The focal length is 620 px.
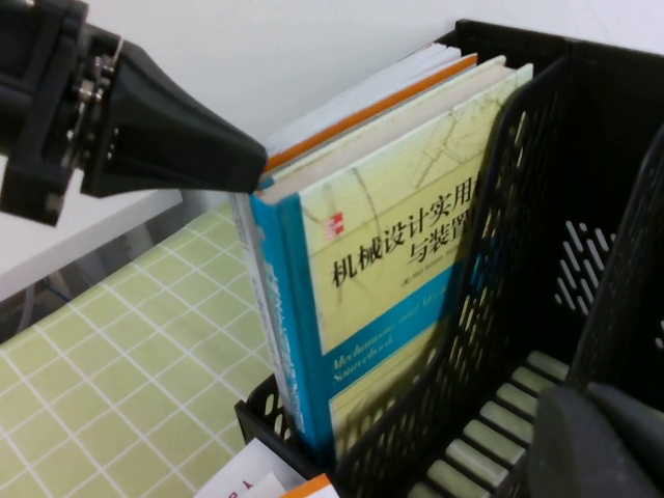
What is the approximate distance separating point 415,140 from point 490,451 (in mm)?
281

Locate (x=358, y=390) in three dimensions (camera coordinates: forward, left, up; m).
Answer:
(0.408, -0.022, -0.088)

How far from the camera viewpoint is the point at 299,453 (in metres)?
0.403

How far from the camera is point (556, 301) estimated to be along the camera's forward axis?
0.554 m

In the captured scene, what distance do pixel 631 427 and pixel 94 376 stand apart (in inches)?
22.60

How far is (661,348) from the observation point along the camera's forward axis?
47.8 centimetres

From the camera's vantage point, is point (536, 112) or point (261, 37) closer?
point (536, 112)

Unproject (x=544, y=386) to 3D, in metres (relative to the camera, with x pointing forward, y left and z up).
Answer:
(0.540, -0.188, -0.112)

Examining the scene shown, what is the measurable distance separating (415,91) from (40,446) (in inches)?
16.97

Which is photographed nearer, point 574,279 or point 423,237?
point 423,237

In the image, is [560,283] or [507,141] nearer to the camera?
[507,141]

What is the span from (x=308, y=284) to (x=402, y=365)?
138mm

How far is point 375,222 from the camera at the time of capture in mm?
341

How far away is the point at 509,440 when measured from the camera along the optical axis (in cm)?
50.2

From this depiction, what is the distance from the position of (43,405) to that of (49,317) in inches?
4.56

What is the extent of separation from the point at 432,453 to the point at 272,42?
16.59 inches

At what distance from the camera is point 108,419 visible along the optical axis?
55.9 cm

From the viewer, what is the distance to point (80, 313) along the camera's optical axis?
664mm

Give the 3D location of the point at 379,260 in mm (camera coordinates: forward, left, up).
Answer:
(360, -32, -3)

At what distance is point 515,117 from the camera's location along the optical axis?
39.0cm

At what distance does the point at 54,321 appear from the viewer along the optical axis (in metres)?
0.661
